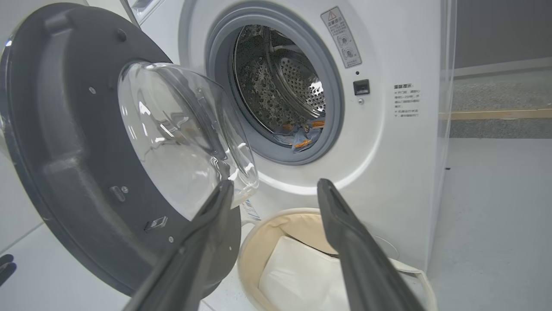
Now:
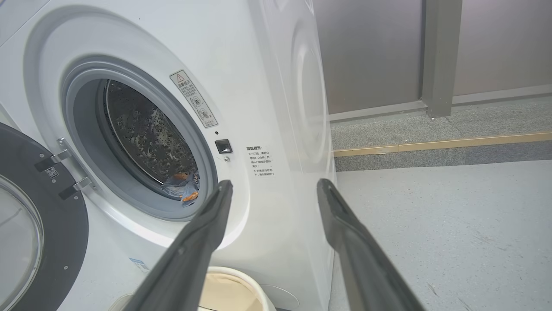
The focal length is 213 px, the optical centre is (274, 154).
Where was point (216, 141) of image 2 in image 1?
[354, 82]
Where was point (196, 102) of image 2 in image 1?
[343, 40]
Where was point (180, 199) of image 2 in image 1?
[291, 146]
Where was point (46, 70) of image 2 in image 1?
[197, 21]
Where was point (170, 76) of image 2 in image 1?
[322, 14]
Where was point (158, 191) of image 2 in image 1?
[270, 138]
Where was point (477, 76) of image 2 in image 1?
out of view
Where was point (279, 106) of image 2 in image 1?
[442, 39]
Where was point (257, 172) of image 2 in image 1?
[398, 113]
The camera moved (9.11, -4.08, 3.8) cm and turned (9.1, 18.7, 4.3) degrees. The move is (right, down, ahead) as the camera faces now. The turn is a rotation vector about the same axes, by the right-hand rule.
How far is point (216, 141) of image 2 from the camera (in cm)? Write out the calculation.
In image 1: (354, 82)
Lens distortion: small
With the camera's turn undone = (354, 82) rotated by (-9.1, -18.7, -4.3) degrees = (276, 119)
Parallax in x = 276 − 216 = 60 px
Pixels from centre = 276 − 274 = 2 px
Depth = (focal length × move right − pixels from centre × move ahead) / parallax = (213 × 9.11 − 2 × 3.8) / 60 = (1940.43 − 7.6) / 60 = 1932.83 / 60 = 32.2 cm
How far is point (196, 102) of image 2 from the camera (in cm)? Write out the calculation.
In image 1: (343, 40)
Lens distortion: small
With the camera's turn undone = (343, 40) rotated by (-9.1, -18.7, -4.3) degrees = (263, 82)
Parallax in x = 263 − 196 = 67 px
Pixels from centre = 263 − 274 = -11 px
Depth = (focal length × move right − pixels from centre × move ahead) / parallax = (213 × 9.11 − (-11) × 3.8) / 67 = (1940.43 − (-41.8)) / 67 = 1982.23 / 67 = 29.6 cm
